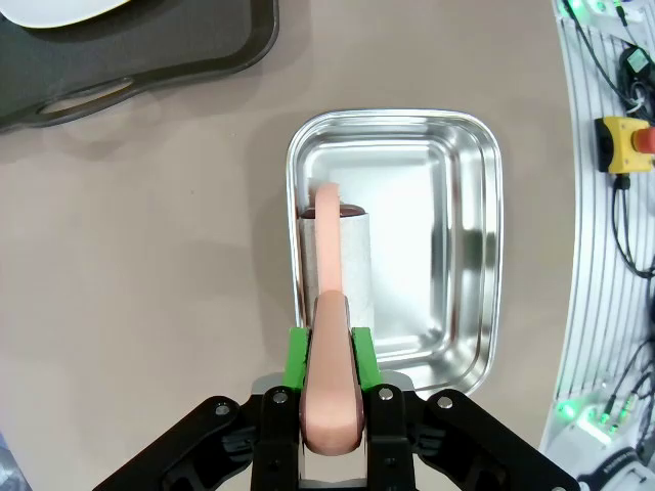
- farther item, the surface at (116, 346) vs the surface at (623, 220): surface at (623, 220)
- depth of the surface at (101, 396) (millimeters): 260
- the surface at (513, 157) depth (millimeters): 259
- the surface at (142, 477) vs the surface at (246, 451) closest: surface at (142, 477)
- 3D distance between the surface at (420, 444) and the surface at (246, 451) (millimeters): 52
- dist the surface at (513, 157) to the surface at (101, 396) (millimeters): 391
